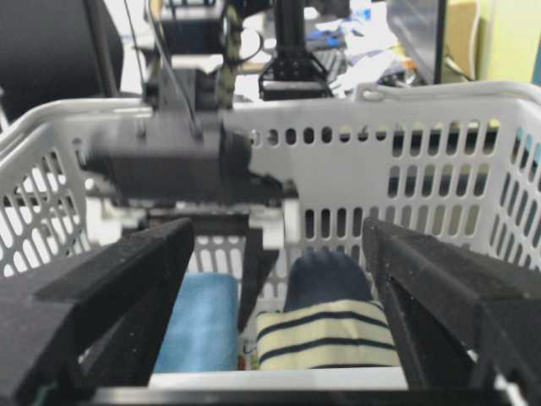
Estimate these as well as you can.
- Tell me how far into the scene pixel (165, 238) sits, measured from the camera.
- 13.8 centimeters
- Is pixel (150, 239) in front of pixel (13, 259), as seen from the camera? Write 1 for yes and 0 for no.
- 1
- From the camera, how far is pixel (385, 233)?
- 13.9 centimeters
